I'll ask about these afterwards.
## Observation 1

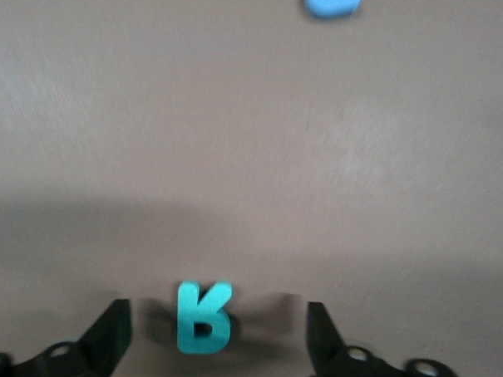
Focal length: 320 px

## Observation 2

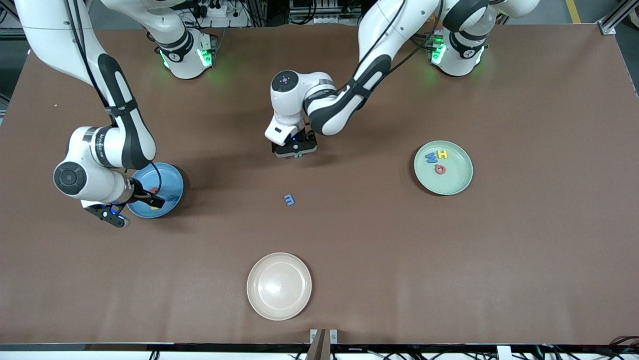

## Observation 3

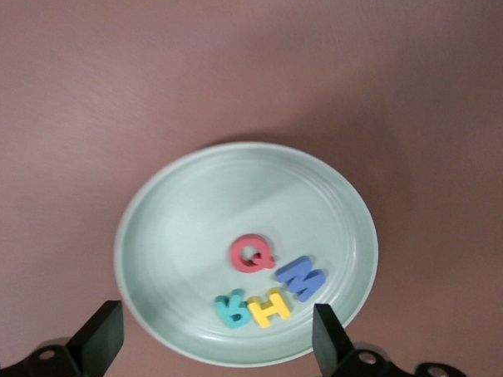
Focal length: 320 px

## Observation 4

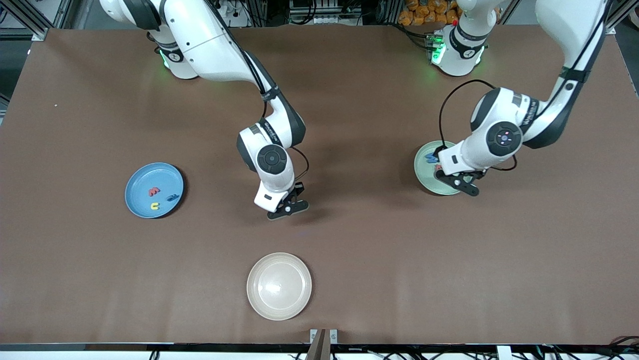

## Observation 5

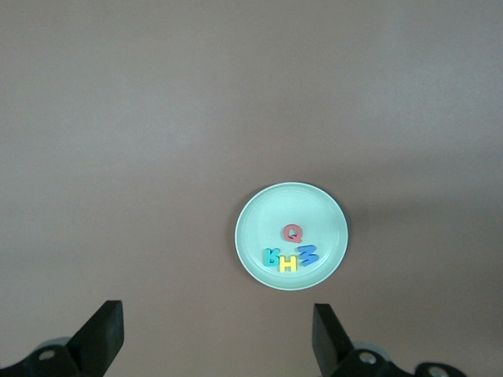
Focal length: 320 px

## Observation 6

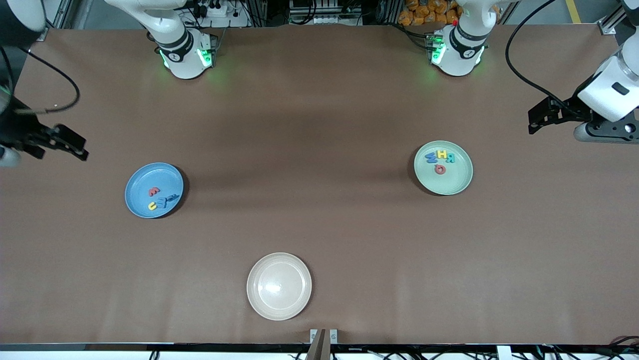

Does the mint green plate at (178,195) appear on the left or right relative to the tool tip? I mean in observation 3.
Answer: left
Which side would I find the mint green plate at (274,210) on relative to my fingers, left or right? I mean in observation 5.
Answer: right
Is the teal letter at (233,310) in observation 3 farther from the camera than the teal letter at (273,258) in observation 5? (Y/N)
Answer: N
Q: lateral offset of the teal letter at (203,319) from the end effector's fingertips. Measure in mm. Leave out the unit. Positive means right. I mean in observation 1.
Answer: -7
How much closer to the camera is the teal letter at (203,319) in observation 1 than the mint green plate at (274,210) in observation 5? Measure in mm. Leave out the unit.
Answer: 435
